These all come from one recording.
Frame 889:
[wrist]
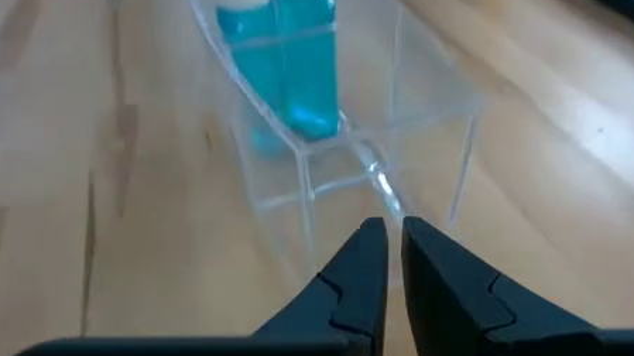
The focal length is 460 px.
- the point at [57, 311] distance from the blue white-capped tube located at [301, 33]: 0.14m
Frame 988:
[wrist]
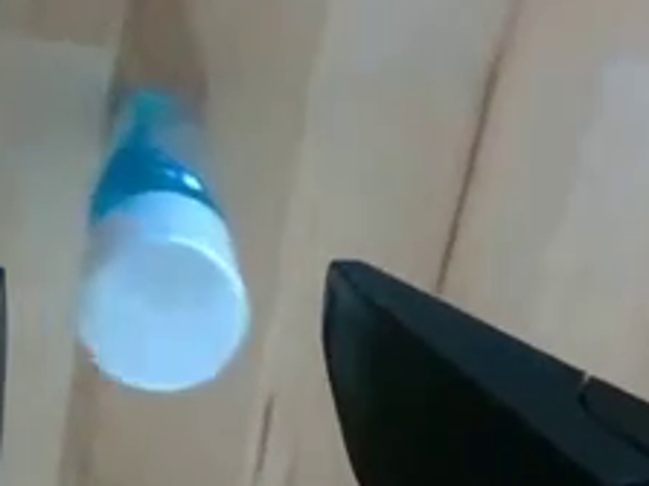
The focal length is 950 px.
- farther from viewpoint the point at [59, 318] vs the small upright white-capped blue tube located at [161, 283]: The point at [59, 318]
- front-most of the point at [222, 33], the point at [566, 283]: The point at [222, 33]
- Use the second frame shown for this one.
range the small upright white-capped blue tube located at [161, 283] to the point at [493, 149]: 0.12m
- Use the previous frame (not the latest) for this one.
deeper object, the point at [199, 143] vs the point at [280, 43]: The point at [199, 143]
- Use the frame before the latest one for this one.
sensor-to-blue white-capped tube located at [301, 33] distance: 0.19m
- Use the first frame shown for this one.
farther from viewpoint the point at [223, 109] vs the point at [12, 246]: The point at [223, 109]
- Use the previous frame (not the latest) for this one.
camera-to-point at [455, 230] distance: 0.19m
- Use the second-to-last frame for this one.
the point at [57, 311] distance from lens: 0.18m
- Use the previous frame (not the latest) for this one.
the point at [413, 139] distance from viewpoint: 0.23m
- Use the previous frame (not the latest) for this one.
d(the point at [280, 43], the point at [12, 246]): 0.14m
